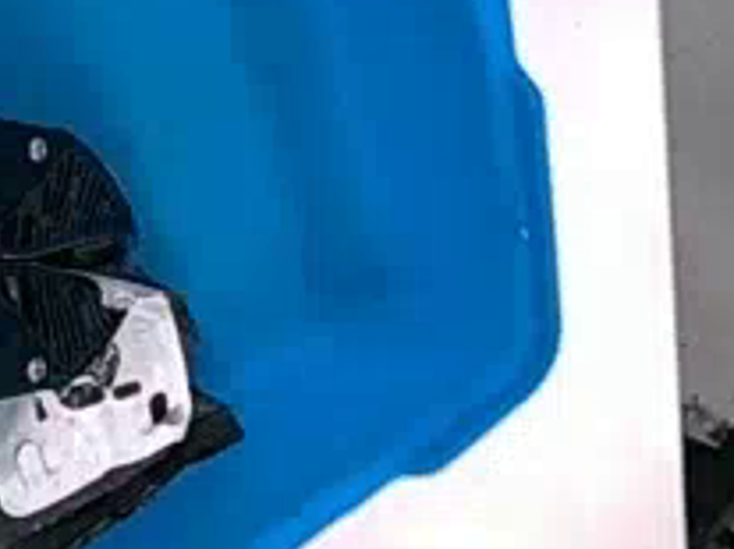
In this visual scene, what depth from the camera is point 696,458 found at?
1.943m

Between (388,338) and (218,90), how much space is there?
11.7cm

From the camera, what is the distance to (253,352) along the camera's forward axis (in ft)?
1.002

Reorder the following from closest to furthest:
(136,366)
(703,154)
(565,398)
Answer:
(136,366) < (565,398) < (703,154)

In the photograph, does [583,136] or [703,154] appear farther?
[703,154]

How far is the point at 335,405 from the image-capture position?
0.940 ft

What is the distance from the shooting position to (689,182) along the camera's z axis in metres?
1.967

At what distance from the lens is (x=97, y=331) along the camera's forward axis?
176 mm

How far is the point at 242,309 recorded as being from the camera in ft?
0.980

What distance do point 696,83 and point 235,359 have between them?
1860 mm

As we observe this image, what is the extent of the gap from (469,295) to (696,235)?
1951 millimetres

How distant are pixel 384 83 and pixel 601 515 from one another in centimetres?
36.7

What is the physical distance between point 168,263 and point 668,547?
49.6 centimetres

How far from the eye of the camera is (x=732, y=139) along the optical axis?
2.053m

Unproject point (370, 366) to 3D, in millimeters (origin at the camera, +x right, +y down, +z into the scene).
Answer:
(1, 36, 301)

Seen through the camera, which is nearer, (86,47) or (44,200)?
(44,200)

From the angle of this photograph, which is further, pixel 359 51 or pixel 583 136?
pixel 583 136

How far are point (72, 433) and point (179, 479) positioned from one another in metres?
0.069

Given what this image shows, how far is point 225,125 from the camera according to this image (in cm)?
27.6

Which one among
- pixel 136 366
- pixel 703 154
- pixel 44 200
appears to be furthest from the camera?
pixel 703 154

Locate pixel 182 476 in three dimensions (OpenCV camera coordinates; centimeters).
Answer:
(-6.4, 7.0, 26.7)

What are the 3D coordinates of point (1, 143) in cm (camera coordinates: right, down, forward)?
(-7.3, -2.6, 15.3)

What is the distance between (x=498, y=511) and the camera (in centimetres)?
44.3
